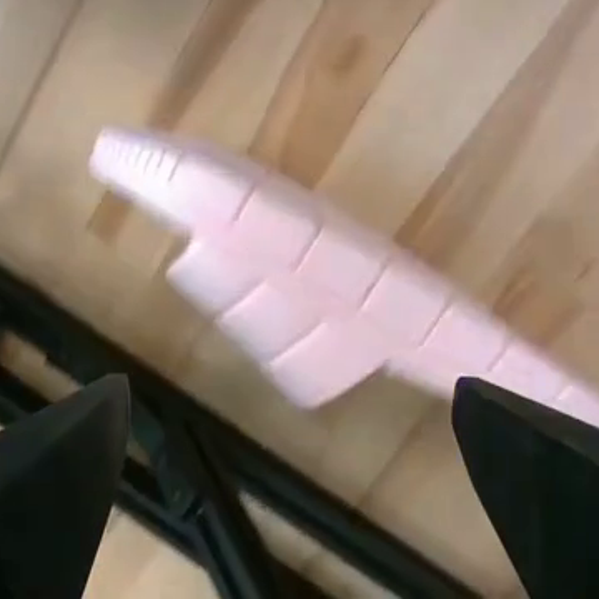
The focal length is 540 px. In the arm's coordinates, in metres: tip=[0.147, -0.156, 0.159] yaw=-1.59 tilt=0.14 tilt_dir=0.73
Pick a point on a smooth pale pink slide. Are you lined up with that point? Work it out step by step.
Smooth pale pink slide: pixel (330, 305)
Going straight down, the gripper lands at: (297, 302)
Error right in the image ≈ 0.011 m
Error up in the image ≈ -0.001 m
Image right, in the arm's axes = (cos(yaw), sin(yaw)) = (cos(-1.59), sin(-1.59)) = (-0.019, -1.000)
Image up, in the arm's axes = (-sin(yaw), cos(yaw)) = (1.000, -0.019)
Move = error right × image right + error up × image up = 0.011 × (-0.019, -1.000) + (-0.001) × (1.000, -0.019) = (-0.001, -0.011) m
New position = tip + move = (0.147, -0.156) + (-0.001, -0.011) = (0.146, -0.167) m
Distance to move = √((-0.001)² + (-0.011)²) = 0.011 m
Lined up (within 0.02 m)? 0.011 < 0.02, so yes
